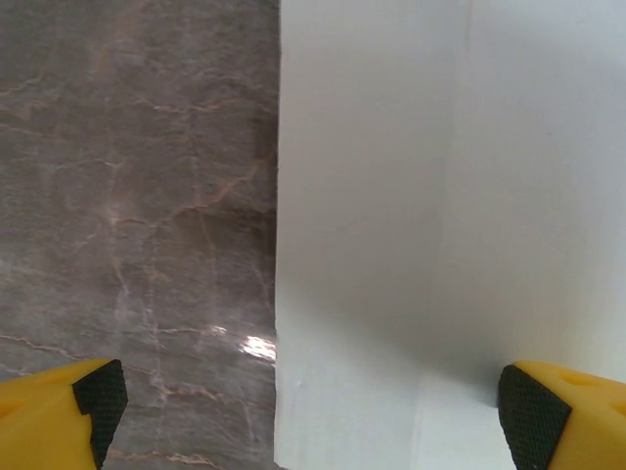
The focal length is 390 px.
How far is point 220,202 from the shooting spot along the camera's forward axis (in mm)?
110

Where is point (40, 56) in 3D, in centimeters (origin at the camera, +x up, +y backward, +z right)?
(4.7, -10.0, -7.1)

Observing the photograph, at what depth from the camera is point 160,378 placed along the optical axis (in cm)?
12.3

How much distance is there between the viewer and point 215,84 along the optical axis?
0.102 meters

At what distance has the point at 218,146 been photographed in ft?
0.348

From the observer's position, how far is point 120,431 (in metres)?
0.128

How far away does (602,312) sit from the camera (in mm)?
107

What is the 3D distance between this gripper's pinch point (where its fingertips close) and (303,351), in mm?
25

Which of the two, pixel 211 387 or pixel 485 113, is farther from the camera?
pixel 211 387

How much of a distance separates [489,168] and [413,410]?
0.249 ft

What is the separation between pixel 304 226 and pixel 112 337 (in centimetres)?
7.0

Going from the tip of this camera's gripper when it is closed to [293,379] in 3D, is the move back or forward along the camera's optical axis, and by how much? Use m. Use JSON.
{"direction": "forward", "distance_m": 0.028}

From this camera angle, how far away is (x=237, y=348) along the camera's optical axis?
0.396 ft

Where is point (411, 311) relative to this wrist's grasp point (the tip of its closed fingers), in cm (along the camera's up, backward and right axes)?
(1.2, -1.9, 2.9)

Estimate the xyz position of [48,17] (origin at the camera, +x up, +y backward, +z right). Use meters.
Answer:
(0.056, -0.098, -0.067)

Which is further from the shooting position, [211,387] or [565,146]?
[211,387]

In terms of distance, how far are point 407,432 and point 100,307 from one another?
103 millimetres

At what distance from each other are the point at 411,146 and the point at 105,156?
0.085 metres

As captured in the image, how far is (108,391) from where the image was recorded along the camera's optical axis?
87 millimetres

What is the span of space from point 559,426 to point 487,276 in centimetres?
4.4

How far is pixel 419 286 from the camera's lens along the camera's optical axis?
111 millimetres

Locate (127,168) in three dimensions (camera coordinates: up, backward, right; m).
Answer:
(0.019, -0.108, -0.051)

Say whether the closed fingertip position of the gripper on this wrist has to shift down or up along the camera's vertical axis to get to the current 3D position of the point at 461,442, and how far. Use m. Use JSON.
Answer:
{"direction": "down", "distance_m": 0.030}

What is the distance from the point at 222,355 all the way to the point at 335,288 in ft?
0.140
